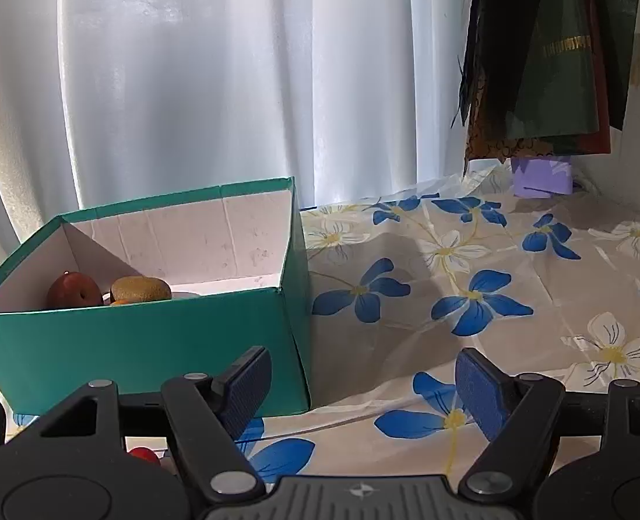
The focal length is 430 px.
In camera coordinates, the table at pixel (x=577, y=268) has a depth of 40.7cm.
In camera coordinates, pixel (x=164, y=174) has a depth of 56.4cm.
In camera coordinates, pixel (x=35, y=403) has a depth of 30.0cm.
